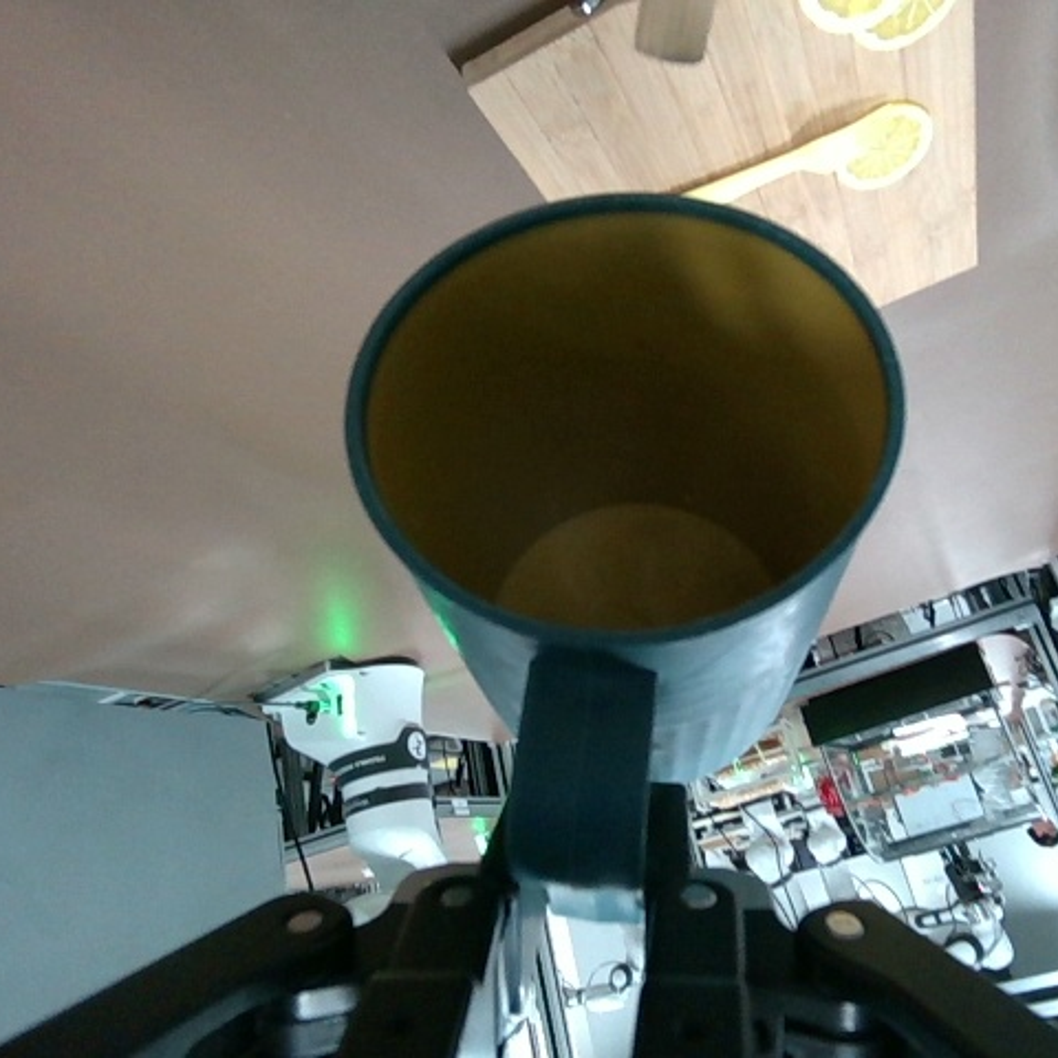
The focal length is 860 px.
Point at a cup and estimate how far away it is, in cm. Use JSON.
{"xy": [627, 417], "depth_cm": 18.8}
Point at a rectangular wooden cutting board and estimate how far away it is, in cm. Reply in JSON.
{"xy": [591, 115], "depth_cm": 43.0}
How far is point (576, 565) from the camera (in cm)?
20.4
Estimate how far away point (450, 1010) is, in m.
0.087
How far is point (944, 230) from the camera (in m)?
0.591
